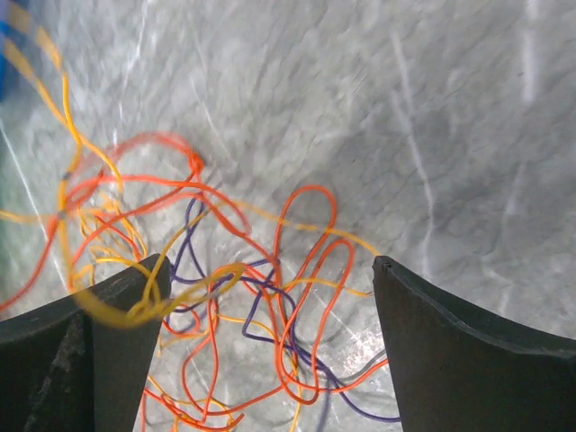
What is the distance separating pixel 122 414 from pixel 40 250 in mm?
191

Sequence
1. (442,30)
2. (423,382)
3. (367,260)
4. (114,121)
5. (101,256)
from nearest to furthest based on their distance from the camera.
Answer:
(423,382) → (442,30) → (367,260) → (114,121) → (101,256)

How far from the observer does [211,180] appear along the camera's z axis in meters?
0.199

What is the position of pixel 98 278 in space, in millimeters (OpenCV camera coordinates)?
(-118, 39, 241)

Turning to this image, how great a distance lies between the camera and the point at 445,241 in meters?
0.166

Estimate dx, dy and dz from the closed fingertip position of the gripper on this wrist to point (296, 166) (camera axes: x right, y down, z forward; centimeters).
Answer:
(1.1, -4.1, 3.3)

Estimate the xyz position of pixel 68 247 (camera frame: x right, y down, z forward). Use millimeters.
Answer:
(-138, 20, 244)

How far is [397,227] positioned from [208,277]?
10.4 centimetres

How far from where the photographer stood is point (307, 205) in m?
0.184

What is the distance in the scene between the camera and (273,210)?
0.191 meters

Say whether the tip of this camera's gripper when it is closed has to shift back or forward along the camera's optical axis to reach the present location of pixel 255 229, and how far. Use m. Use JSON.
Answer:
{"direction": "forward", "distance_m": 0.047}

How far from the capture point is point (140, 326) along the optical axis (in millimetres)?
119

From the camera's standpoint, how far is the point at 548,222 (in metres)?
0.152

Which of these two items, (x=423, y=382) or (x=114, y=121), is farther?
(x=114, y=121)

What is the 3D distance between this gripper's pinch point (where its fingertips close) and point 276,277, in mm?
50

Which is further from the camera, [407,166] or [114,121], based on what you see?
[114,121]

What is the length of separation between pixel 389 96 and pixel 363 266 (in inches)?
2.98

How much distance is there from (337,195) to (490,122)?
68 millimetres

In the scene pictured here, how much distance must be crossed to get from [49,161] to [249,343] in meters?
0.162

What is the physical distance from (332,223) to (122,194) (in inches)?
4.79

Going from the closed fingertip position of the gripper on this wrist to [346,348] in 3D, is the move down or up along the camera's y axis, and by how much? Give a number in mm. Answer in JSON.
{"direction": "down", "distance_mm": 47}

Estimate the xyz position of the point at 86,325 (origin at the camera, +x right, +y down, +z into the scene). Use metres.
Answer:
(-0.045, 0.025, 0.087)

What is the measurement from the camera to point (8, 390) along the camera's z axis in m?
0.063

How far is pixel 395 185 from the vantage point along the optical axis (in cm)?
16.9

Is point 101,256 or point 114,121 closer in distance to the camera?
point 114,121

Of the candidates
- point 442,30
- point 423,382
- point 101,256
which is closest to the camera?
point 423,382

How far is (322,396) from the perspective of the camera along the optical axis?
0.667 feet
